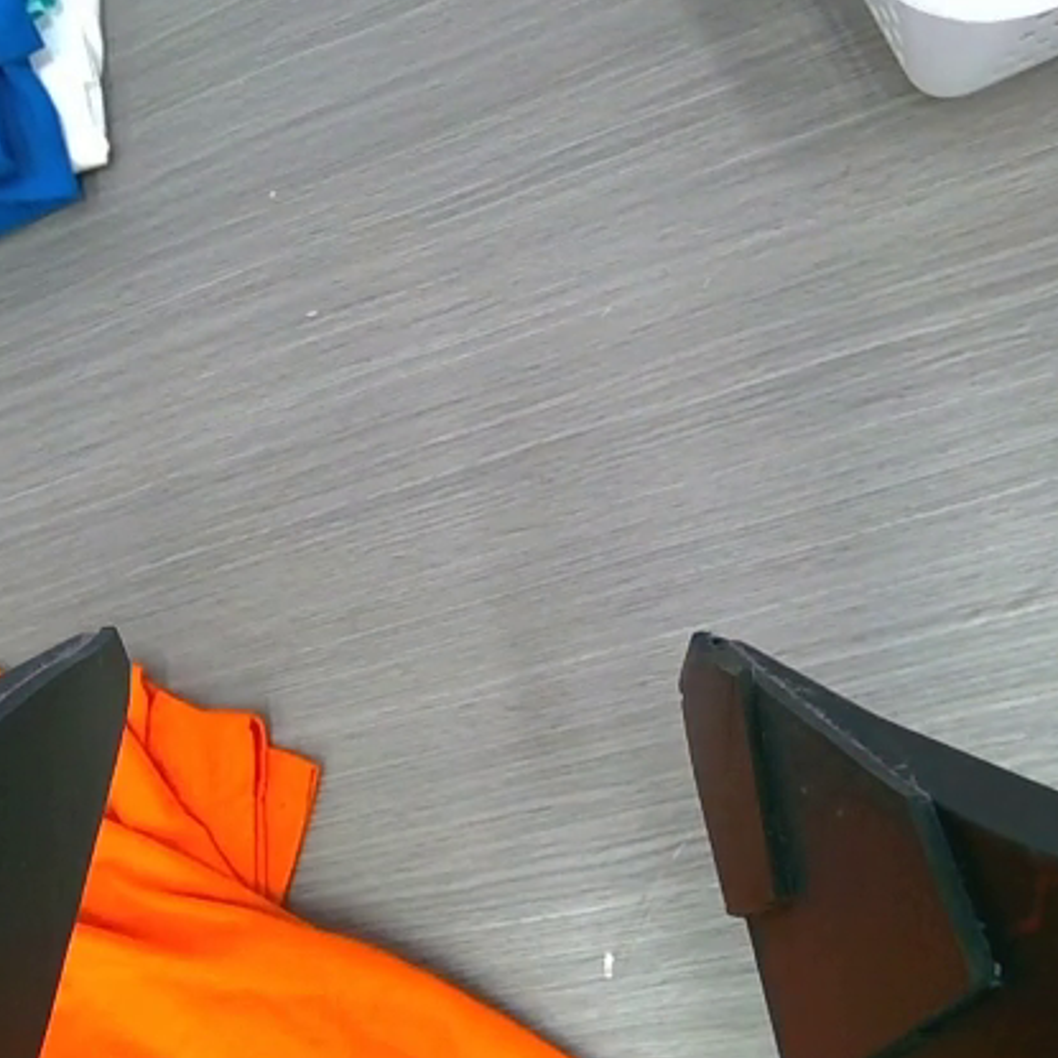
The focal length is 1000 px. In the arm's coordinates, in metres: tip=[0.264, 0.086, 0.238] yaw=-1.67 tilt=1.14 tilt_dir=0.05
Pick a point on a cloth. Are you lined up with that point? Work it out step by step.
Cloth: pixel (223, 1028)
Spot straight below the gripper: (608, 741)
Gap right in the image ≈ -0.136 m
Gap up in the image ≈ -0.099 m
Image right, in the arm's axes = (cos(yaw), sin(yaw)) = (cos(-1.67), sin(-1.67)) = (-0.099, -0.995)
Image up, in the arm's axes = (-sin(yaw), cos(yaw)) = (0.995, -0.099)
Move = gap right × image right + gap up × image up = -0.136 × (-0.099, -0.995) + (-0.099) × (0.995, -0.099) = (-0.085, 0.145) m
New position = tip + move = (0.264, 0.086) + (-0.085, 0.145) = (0.179, 0.231) m
Length of the move = √((-0.085)² + 0.145²) = 0.168 m
Lined up (within 0.02 m)? 0.168 ≥ 0.02, so no
